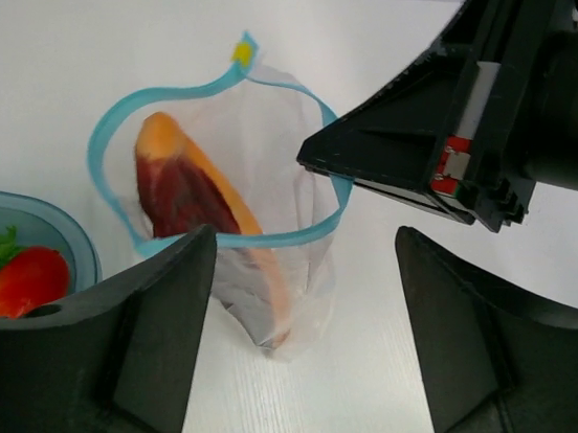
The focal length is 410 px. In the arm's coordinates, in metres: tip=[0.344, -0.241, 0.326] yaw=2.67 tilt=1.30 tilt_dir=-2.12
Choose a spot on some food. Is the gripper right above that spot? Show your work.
Food: at (35, 280)
Spot straight below the gripper: (227, 321)
Error right in the picture ≈ -0.170 m
Error up in the picture ≈ 0.020 m
Picture right, in the arm's axes = (cos(yaw), sin(yaw)) = (cos(2.67), sin(2.67)) = (-0.891, 0.454)
Picture up, in the arm's axes = (-sin(yaw), cos(yaw)) = (-0.454, -0.891)
Move = error right × picture right + error up × picture up = -0.170 × (-0.891, 0.454) + 0.020 × (-0.454, -0.891) = (0.142, -0.095) m
Goal = tip + move = (0.344, -0.241) + (0.142, -0.095) = (0.486, -0.336) m
Distance to move = √(0.142² + (-0.095)²) = 0.171 m
Lined up (within 0.02 m)? 0.171 ≥ 0.02, so no
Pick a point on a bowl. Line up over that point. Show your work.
Bowl: at (44, 224)
Spot straight below the gripper: (227, 321)
Error right in the picture ≈ -0.167 m
Error up in the picture ≈ 0.064 m
Picture right, in the arm's axes = (cos(yaw), sin(yaw)) = (cos(2.67), sin(2.67)) = (-0.891, 0.454)
Picture up, in the arm's axes = (-sin(yaw), cos(yaw)) = (-0.454, -0.891)
Move = error right × picture right + error up × picture up = -0.167 × (-0.891, 0.454) + 0.064 × (-0.454, -0.891) = (0.120, -0.133) m
Goal = tip + move = (0.344, -0.241) + (0.120, -0.133) = (0.464, -0.374) m
Distance to move = √(0.120² + (-0.133)²) = 0.179 m
Lined up before moving (within 0.02 m)? 0.179 ≥ 0.02, so no
